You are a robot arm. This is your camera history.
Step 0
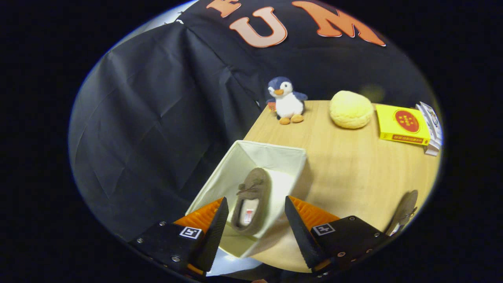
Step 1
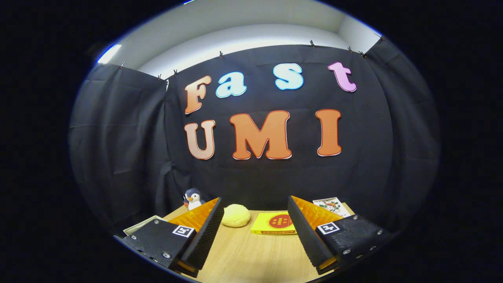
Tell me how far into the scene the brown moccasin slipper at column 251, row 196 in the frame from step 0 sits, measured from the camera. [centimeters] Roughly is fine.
33
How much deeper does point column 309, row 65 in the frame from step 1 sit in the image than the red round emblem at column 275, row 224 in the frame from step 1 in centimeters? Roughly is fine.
15
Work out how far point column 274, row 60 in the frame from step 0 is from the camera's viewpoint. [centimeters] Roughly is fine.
59
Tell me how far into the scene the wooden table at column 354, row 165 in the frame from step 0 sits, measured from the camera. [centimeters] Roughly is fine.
30
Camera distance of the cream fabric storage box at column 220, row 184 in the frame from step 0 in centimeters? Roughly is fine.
31
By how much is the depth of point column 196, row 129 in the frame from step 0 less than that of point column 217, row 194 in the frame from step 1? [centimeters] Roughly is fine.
13
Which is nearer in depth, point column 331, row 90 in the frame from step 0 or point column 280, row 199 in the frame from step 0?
point column 280, row 199 in the frame from step 0
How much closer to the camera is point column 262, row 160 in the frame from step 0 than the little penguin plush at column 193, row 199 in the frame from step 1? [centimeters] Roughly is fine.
28
